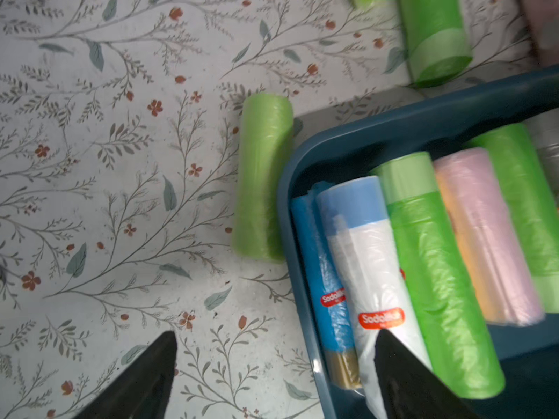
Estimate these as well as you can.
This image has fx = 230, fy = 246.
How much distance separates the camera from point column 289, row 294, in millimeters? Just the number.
229
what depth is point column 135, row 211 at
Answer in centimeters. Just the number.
23.7
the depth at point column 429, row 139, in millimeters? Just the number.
230
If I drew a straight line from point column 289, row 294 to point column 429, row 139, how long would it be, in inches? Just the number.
7.6
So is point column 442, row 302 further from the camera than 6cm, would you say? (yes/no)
yes
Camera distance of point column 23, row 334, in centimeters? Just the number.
22.6
